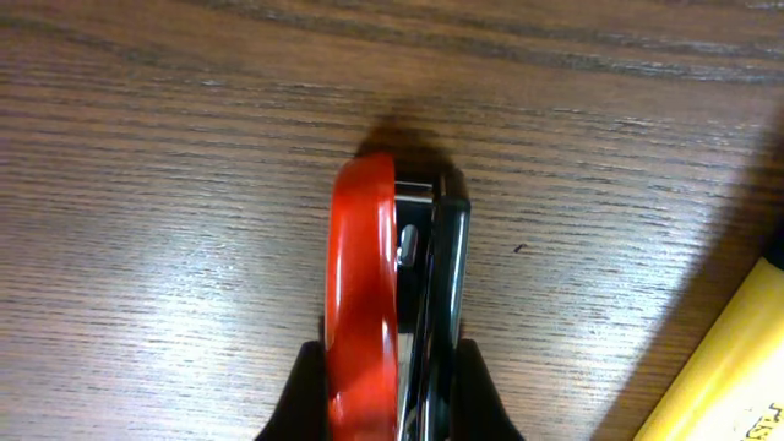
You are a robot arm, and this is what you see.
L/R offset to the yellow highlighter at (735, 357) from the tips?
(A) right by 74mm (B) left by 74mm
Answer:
A
